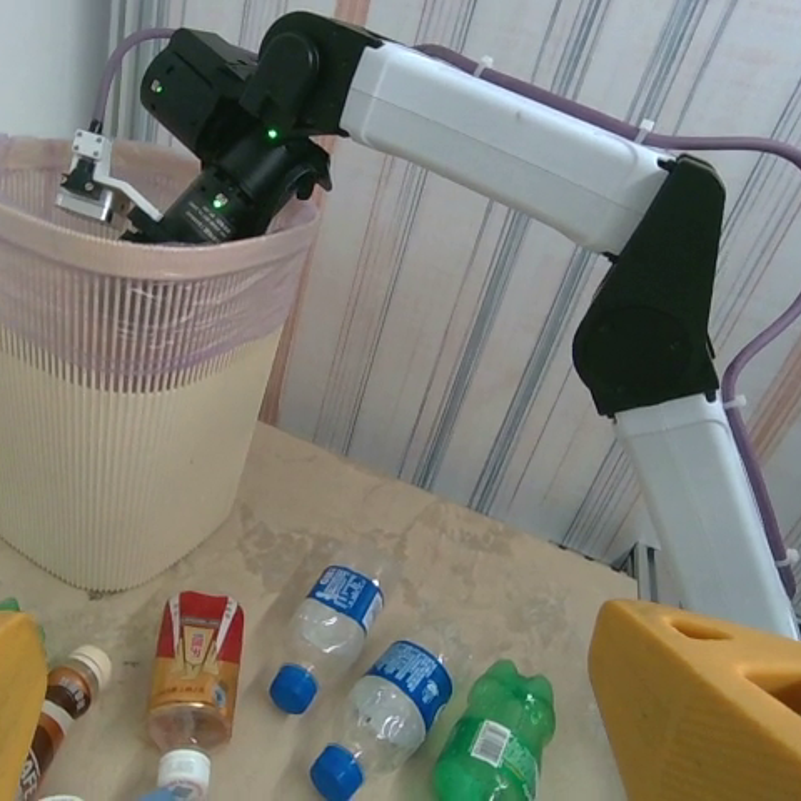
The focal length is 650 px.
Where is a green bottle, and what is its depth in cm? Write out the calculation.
Location: (491, 755)
Endpoints: (456, 725), (543, 750)
Size in pixels = √((543 - 456)² + (750 - 725)²) = 91 px
True size ≈ 5.7 cm
Depth = focal length × true size / size in pixels = 650 × 5.7 / 91 = 40.7 cm
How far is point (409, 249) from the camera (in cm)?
72.2
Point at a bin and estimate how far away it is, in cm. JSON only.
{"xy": [114, 359], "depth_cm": 40.8}
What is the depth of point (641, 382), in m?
0.35
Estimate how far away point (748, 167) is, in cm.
57.5
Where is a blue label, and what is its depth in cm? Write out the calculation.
Location: (406, 666)
Endpoints: (386, 651), (443, 704)
Size in pixels = √((443 - 386)² + (704 - 651)²) = 78 px
True size ≈ 5.2 cm
Depth = focal length × true size / size in pixels = 650 × 5.2 / 78 = 43.3 cm
